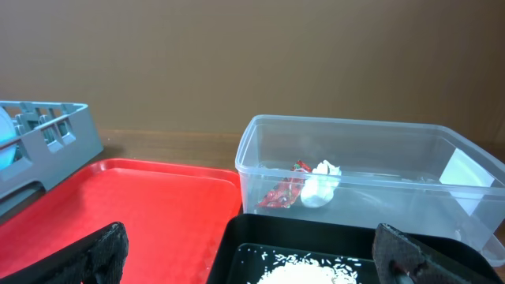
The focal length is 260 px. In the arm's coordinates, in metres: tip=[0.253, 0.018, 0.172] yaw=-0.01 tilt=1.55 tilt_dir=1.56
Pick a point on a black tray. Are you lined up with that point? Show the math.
Black tray: at (328, 239)
Going straight down, the gripper lands: below the image
Offset right in the image ≈ 0.093 m
Offset up in the image ≈ 0.154 m
Image right, in the arm's axes = (cos(yaw), sin(yaw)) = (cos(-0.01), sin(-0.01)) = (1.000, -0.010)
Image up, in the arm's axes = (-sin(yaw), cos(yaw)) = (0.010, 1.000)
Move = offset right × image right + offset up × image up = 0.093 × (1.000, -0.010) + 0.154 × (0.010, 1.000) = (0.095, 0.153) m
Target = tip + move = (0.253, 0.018) + (0.095, 0.153) = (0.348, 0.171) m
Length of the move = √(0.095² + 0.153²) = 0.180 m
Lined up (within 0.02 m)? 0.180 ≥ 0.02, so no
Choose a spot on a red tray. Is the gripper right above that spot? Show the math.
Red tray: at (174, 201)
Going straight down, the gripper lands: below the image
Offset right in the image ≈ -0.117 m
Offset up in the image ≈ 0.248 m
Image right, in the arm's axes = (cos(yaw), sin(yaw)) = (cos(-0.01), sin(-0.01)) = (1.000, -0.010)
Image up, in the arm's axes = (-sin(yaw), cos(yaw)) = (0.010, 1.000)
Move = offset right × image right + offset up × image up = -0.117 × (1.000, -0.010) + 0.248 × (0.010, 1.000) = (-0.115, 0.249) m
Target = tip + move = (0.253, 0.018) + (-0.115, 0.249) = (0.138, 0.267) m
Length of the move = √((-0.115)² + 0.249²) = 0.274 m
Lined up (within 0.02 m)? 0.274 ≥ 0.02, so no
